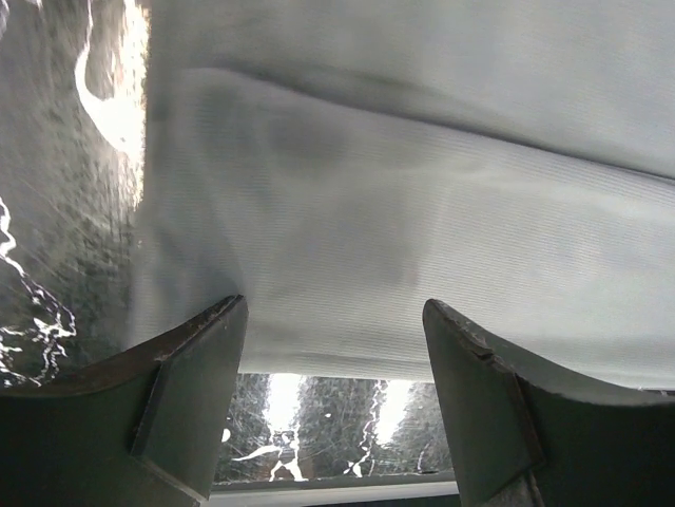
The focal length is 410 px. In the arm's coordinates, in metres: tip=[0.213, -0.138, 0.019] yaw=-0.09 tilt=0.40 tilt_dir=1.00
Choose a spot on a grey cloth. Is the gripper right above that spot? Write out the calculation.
Grey cloth: pixel (320, 205)
Where the gripper would land: (328, 291)
Error right in the picture ≈ -0.003 m
Error up in the picture ≈ 0.036 m
Picture right, in the arm's axes = (cos(yaw), sin(yaw)) = (cos(-0.09), sin(-0.09)) = (0.996, -0.090)
Picture up, in the arm's axes = (-sin(yaw), cos(yaw)) = (0.090, 0.996)
Move = error right × picture right + error up × picture up = -0.003 × (0.996, -0.090) + 0.036 × (0.090, 0.996) = (0.000, 0.036) m
Goal = tip + move = (0.213, -0.138) + (0.000, 0.036) = (0.213, -0.102) m
Length of the move = √(0.000² + 0.036²) = 0.036 m
Lined up (within 0.02 m)? 0.036 ≥ 0.02, so no
